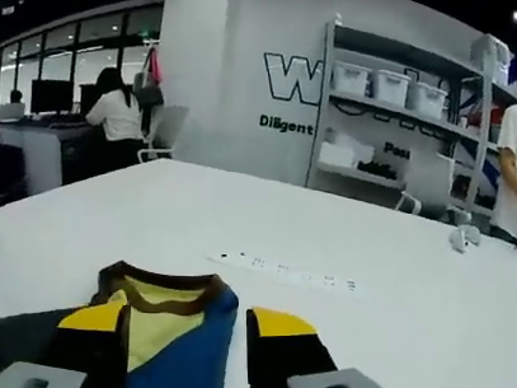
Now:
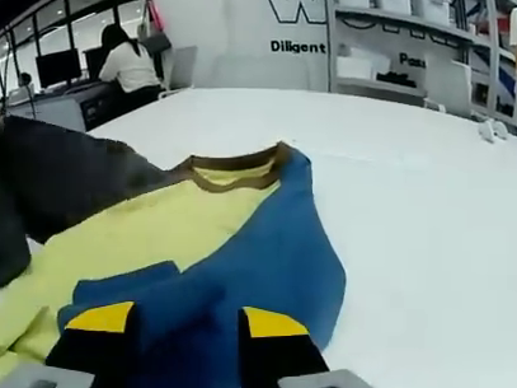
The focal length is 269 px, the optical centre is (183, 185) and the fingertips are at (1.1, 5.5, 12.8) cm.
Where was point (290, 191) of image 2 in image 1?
[207, 330]
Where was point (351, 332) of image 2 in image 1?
out of view
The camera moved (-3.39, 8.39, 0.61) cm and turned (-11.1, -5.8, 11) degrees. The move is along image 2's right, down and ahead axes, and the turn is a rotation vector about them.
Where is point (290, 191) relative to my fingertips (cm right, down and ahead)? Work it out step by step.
In image 1: (207, 330)
Lens distortion: too large to triangulate
Depth ~ 25.1 cm
Right of the camera ~ 10.5 cm
Down from the camera ~ 0.6 cm
Offset = (right, down, depth) - fingertips = (10.5, 0.6, 25.1) - (1.1, 5.5, 12.8) = (9.4, -4.9, 12.3) cm
Is that point where the fingertips would close? no
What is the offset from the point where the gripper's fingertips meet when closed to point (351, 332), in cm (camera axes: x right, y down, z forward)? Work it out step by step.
In image 1: out of view, so can't triangulate
Depth ~ 13.6 cm
Right of the camera ~ 11.4 cm
Down from the camera ~ 10.0 cm
Offset = (right, down, depth) - fingertips = (11.4, 10.0, 13.6) - (1.1, 5.5, 12.8) = (10.3, 4.5, 0.8) cm
Is that point where the fingertips would close? no
